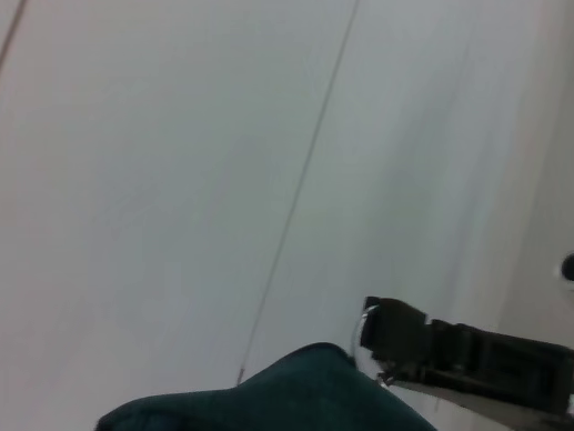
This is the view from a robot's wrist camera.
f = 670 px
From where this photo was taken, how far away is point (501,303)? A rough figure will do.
It's about 1.54 metres away.

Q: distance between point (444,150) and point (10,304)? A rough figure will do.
Just about 0.74 metres.

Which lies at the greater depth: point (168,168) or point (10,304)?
Point (168,168) is more distant.

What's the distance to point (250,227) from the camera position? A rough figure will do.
The camera is 0.66 metres from point (250,227).

